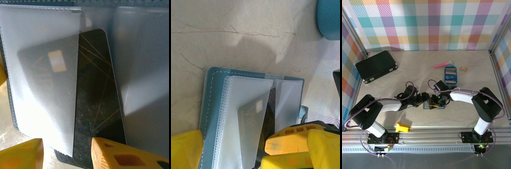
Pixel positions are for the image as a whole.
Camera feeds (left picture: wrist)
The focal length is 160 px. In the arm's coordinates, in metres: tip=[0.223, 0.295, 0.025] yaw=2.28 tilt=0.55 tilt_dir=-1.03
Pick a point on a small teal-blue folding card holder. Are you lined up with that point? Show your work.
Small teal-blue folding card holder: at (38, 0)
Spot straight below the gripper: (75, 136)
Offset right in the picture ≈ -0.021 m
Offset up in the picture ≈ 0.079 m
Picture right, in the arm's axes = (cos(yaw), sin(yaw)) = (cos(2.28), sin(2.28)) = (-0.651, 0.759)
Picture up, in the arm's axes = (-sin(yaw), cos(yaw)) = (-0.759, -0.651)
Move = offset right · picture right + offset up · picture up = -0.021 · (-0.651, 0.759) + 0.079 · (-0.759, -0.651) = (-0.046, -0.067) m
Target = tip + move = (0.223, 0.295) + (-0.046, -0.067) = (0.177, 0.228) m
Distance to move = √((-0.046)² + (-0.067)²) = 0.081 m
Lined up (within 0.02 m)? 0.081 ≥ 0.02, so no
